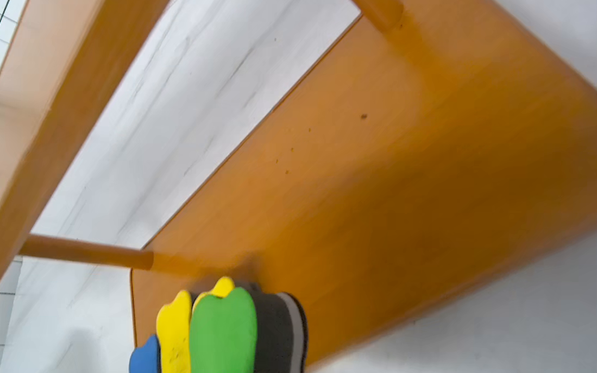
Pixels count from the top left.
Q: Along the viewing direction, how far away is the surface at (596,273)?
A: ~5.1 inches.
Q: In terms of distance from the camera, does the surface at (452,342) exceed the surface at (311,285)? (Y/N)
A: N.
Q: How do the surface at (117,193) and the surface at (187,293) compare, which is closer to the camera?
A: The surface at (187,293).
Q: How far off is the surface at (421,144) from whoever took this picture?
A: ~6.7 inches.
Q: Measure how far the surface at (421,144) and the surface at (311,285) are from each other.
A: ~3.2 inches.
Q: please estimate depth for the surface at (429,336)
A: ~6.0 inches.
